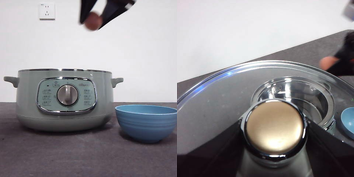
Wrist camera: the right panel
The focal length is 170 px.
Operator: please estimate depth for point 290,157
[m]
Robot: approx. 0.090 m
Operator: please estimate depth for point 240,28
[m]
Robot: approx. 0.821 m
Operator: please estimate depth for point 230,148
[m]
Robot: approx. 0.096 m
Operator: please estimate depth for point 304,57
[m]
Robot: approx. 0.895 m
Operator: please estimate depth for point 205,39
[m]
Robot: approx. 0.784 m
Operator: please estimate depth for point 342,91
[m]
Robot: approx. 0.188 m
